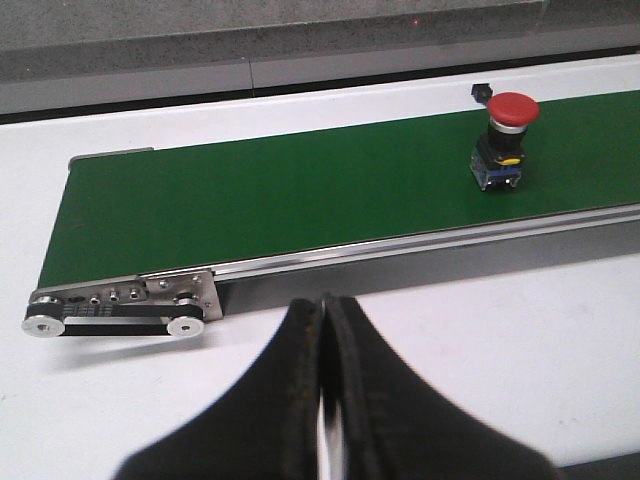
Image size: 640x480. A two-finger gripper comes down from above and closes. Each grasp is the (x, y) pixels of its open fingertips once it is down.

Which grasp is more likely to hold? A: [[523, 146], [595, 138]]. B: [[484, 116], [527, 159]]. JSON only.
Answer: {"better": "B", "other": "finger_hits_object"}

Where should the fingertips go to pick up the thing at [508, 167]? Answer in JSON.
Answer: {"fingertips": [[469, 141], [540, 134]]}

